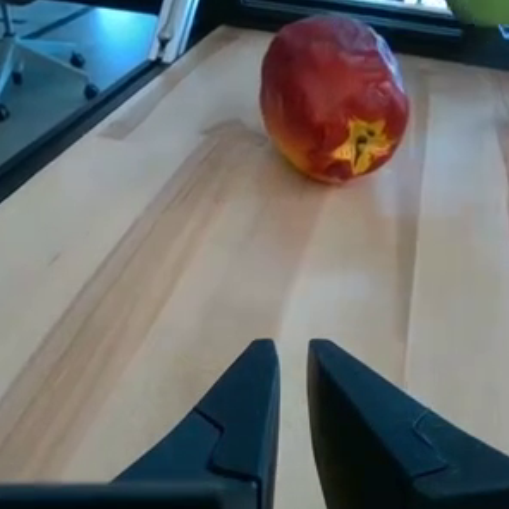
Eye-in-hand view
<question>gripper aperture needed for the red apple?
(A) 4.5cm
(B) 6.9cm</question>
<answer>(B)</answer>
